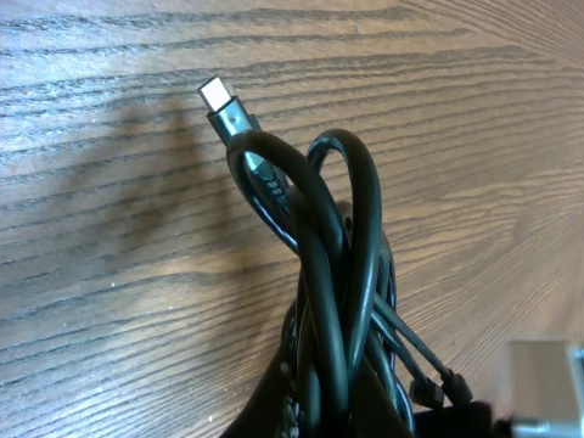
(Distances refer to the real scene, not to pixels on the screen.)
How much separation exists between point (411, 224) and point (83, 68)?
21.3 cm

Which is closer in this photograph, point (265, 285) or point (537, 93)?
point (265, 285)

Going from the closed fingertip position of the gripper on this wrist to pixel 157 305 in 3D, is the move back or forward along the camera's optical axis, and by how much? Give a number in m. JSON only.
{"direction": "forward", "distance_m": 0.069}

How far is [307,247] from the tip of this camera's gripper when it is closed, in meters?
0.03

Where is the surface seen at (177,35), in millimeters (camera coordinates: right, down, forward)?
(-41, -66, 147)

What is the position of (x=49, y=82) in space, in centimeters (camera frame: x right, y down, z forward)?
(-7.3, -4.1, 12.6)

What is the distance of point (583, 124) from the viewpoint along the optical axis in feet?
1.63

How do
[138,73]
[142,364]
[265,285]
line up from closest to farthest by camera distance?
[138,73] → [142,364] → [265,285]

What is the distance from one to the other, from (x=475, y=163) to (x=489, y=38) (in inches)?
3.81

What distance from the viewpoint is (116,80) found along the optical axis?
0.14 meters

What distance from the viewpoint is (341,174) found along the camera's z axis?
21.6 centimetres

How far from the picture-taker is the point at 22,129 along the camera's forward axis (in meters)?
0.12

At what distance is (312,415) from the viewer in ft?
0.25

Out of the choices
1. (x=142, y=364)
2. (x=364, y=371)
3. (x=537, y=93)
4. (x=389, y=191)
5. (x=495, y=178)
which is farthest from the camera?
(x=537, y=93)

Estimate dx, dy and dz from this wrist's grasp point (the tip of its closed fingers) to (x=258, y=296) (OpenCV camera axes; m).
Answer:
(-0.024, 0.004, 0.102)

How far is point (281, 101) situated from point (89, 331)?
12.0 cm

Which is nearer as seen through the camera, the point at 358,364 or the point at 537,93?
the point at 358,364

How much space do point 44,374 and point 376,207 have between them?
131 mm

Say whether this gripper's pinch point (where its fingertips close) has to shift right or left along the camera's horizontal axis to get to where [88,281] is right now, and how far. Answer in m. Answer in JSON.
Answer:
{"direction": "left", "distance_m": 0.079}

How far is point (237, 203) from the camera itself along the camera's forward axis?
0.18m

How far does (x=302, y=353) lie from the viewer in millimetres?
80

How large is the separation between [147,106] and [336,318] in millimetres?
108

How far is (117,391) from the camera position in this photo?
0.16 m

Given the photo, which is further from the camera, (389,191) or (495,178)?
(495,178)

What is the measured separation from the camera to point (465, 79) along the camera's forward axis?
0.915 ft

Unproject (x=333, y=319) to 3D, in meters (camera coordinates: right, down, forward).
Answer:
(0.008, 0.020, 0.077)

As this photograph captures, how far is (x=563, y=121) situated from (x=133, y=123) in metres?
0.49
